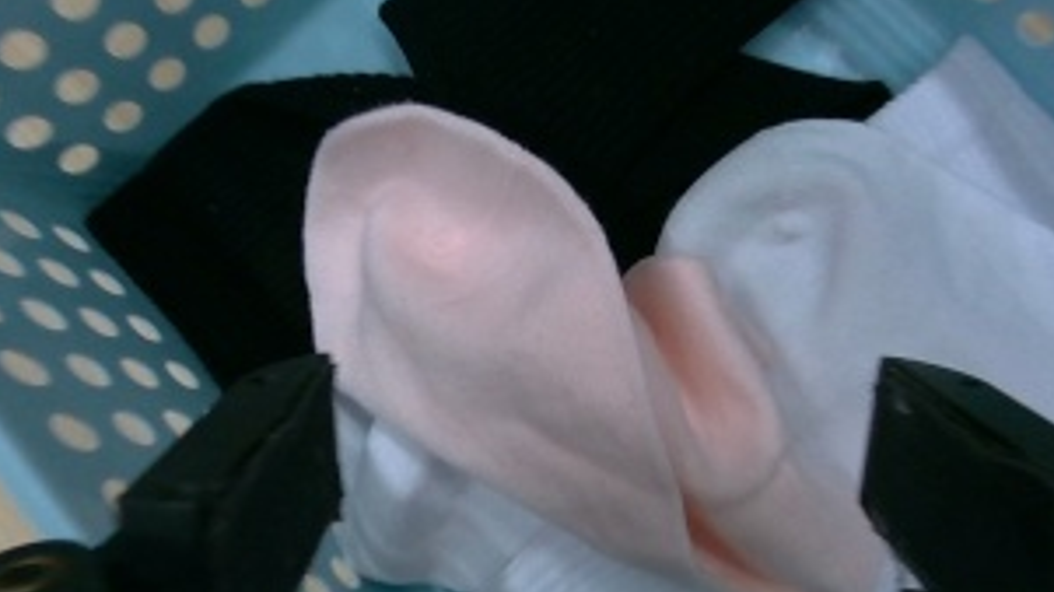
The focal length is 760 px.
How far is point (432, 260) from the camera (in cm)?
15.6
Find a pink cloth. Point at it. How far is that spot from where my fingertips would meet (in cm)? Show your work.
Where the fingertips would meet: at (594, 397), depth ~ 11.2 cm
Pink cloth: at (569, 376), depth ~ 13.5 cm
Forward = object depth - fingertip depth = 13.5 - 11.2 = 2.3 cm
Right of the fingertips ~ -0.3 cm
Down from the fingertips ~ -0.2 cm
Straight-line distance = sqrt(forward**2 + right**2 + down**2) = sqrt(2.3**2 + (-0.3)**2 + (-0.2)**2) = 2.3 cm
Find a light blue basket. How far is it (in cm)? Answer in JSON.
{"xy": [12, 57], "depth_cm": 15.4}
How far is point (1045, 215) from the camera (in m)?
0.172
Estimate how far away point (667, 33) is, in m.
0.176
